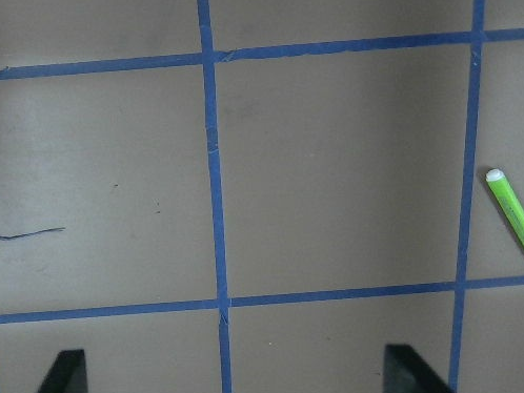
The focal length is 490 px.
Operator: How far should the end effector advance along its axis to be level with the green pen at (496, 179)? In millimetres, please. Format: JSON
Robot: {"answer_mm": 294}
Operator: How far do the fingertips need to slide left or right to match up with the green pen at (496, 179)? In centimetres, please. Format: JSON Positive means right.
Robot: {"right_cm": 26.3}
